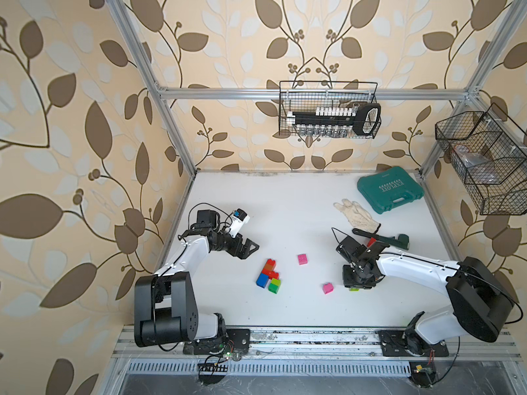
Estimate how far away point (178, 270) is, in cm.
47.5
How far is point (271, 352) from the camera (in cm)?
74.5
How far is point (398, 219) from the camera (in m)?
1.055
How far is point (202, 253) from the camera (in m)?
0.602
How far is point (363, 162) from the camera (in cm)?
123.0
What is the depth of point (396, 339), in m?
0.758
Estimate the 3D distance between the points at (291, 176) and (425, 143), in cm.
64.6
